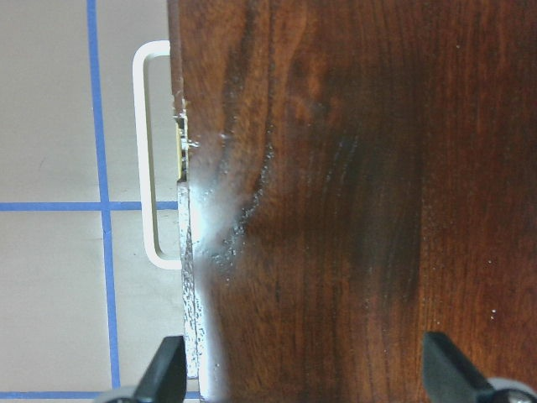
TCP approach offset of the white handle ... 13.2 centimeters.
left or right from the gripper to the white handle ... Left.
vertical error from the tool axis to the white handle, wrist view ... 15.3 centimeters up.
